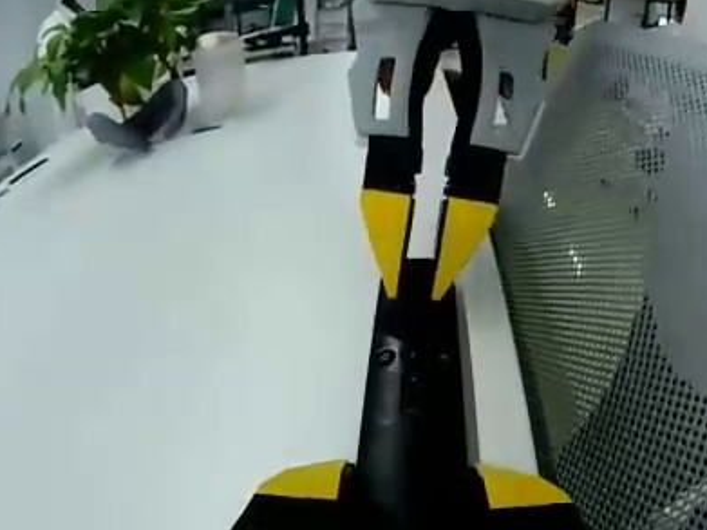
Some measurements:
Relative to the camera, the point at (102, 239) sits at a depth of 296 mm.
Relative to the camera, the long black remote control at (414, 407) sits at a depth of 121 mm.
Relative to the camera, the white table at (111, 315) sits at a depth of 212 mm.
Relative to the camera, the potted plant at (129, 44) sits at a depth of 447 mm.
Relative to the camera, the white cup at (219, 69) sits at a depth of 503 mm.
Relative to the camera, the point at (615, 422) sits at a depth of 146 mm.
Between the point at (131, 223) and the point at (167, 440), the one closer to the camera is the point at (167, 440).
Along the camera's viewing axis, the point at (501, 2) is 108 mm out.
